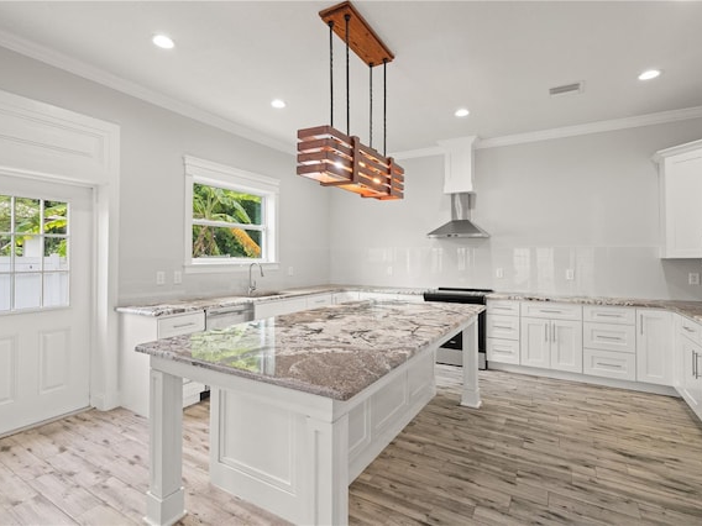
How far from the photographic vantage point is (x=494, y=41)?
2593 mm

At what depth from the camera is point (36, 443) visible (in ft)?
8.30

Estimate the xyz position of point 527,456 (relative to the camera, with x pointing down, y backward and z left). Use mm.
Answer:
(1258, -2424, -1145)

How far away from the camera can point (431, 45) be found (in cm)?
263

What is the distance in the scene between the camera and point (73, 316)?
121 inches

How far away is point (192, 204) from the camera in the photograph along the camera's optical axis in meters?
3.83

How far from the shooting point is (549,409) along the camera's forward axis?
3200 millimetres

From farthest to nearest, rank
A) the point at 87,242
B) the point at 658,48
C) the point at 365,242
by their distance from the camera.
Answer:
the point at 365,242 > the point at 87,242 > the point at 658,48

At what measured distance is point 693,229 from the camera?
3445 millimetres

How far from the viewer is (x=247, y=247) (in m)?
4.78

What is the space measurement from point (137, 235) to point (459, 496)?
322 centimetres

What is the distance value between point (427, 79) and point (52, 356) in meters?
3.79

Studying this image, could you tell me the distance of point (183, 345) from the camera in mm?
1741

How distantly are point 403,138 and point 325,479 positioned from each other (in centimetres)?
428

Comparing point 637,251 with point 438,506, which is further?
point 637,251

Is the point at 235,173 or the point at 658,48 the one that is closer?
the point at 658,48

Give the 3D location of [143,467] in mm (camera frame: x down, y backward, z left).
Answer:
(1251, -2271, 1267)

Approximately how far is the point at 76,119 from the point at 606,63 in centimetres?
415

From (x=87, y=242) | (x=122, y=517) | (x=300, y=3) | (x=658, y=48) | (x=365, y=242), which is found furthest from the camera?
(x=365, y=242)

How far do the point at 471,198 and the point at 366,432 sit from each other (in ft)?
11.8

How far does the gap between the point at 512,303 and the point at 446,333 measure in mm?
2398

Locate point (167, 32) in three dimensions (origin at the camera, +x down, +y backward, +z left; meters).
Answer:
(-1.55, -2.50, 1.24)

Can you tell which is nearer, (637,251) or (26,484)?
(26,484)
